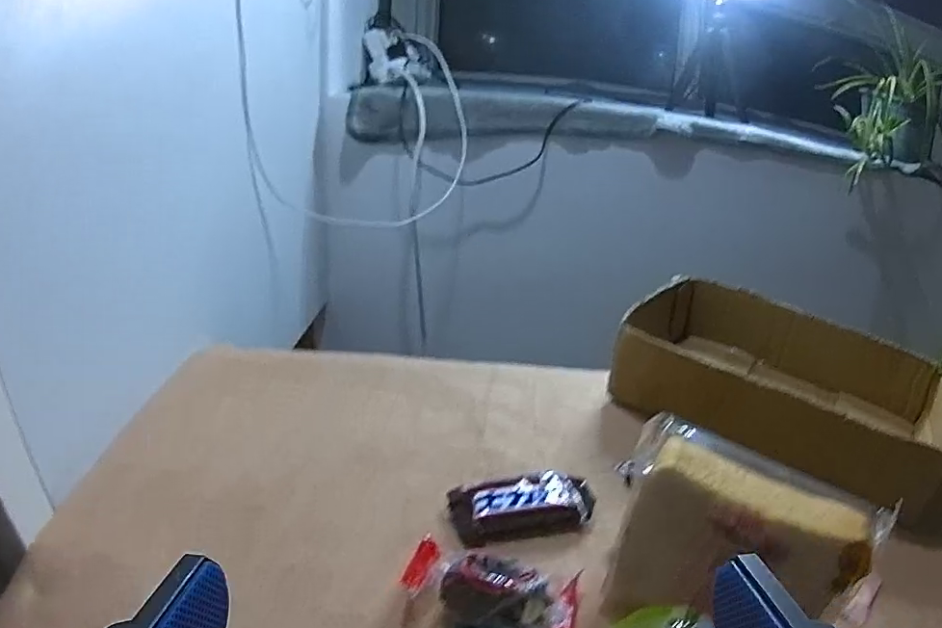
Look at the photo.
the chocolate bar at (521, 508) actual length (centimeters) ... 8.2
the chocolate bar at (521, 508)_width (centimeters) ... 3.4
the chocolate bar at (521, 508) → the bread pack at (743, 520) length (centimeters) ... 12.2
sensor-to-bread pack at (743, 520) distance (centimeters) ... 22.0
